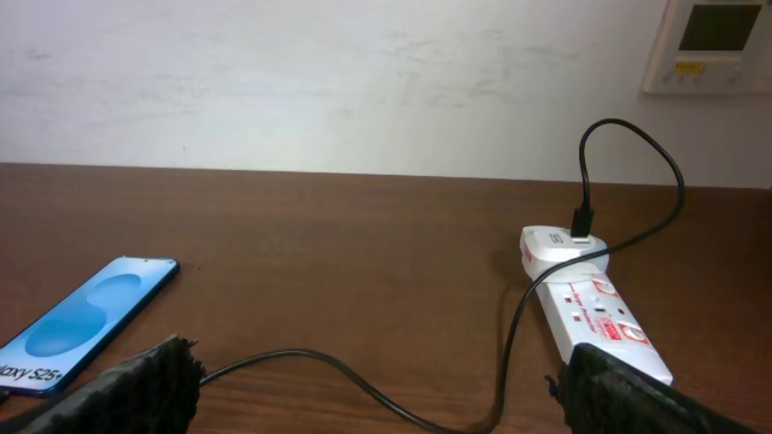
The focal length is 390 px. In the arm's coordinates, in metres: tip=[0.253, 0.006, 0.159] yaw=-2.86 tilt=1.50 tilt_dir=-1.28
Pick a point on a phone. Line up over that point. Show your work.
Phone: at (54, 349)
Where the gripper would land: below the image
Gap right in the image ≈ -0.256 m
Gap up in the image ≈ 0.146 m
Image right, in the arm's axes = (cos(yaw), sin(yaw)) = (cos(-2.86), sin(-2.86)) = (-0.961, -0.278)
Image up, in the arm's axes = (-sin(yaw), cos(yaw)) = (0.278, -0.961)
Move = gap right · image right + gap up · image up = -0.256 · (-0.961, -0.278) + 0.146 · (0.278, -0.961) = (0.287, -0.069) m
Target = tip + move = (0.253, 0.006) + (0.287, -0.069) = (0.540, -0.063) m
Distance to move = √(0.287² + (-0.069)²) = 0.295 m
Lined up already (within 0.02 m)? 0.295 ≥ 0.02, so no
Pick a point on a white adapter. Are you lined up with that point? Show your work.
White adapter: at (591, 318)
Where the gripper would land: below the image
Gap right in the image ≈ 0.165 m
Gap up in the image ≈ 0.168 m
Image right, in the arm's axes = (cos(yaw), sin(yaw)) = (cos(-2.86), sin(-2.86)) = (-0.961, -0.278)
Image up, in the arm's axes = (-sin(yaw), cos(yaw)) = (0.278, -0.961)
Move = gap right · image right + gap up · image up = 0.165 · (-0.961, -0.278) + 0.168 · (0.278, -0.961) = (-0.112, -0.207) m
Target = tip + move = (0.253, 0.006) + (-0.112, -0.207) = (0.141, -0.201) m
Distance to move = √((-0.112)² + (-0.207)²) = 0.235 m
Lined up (within 0.02 m)? 0.235 ≥ 0.02, so no
